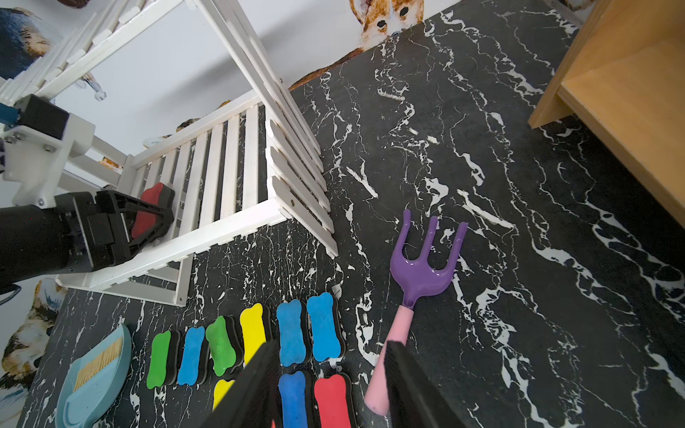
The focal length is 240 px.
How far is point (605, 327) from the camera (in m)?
0.218
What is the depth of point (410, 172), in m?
0.355
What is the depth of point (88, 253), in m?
0.226
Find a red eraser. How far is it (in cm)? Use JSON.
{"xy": [331, 390], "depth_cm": 26.3}
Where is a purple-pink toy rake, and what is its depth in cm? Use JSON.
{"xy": [422, 281], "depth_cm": 28.0}
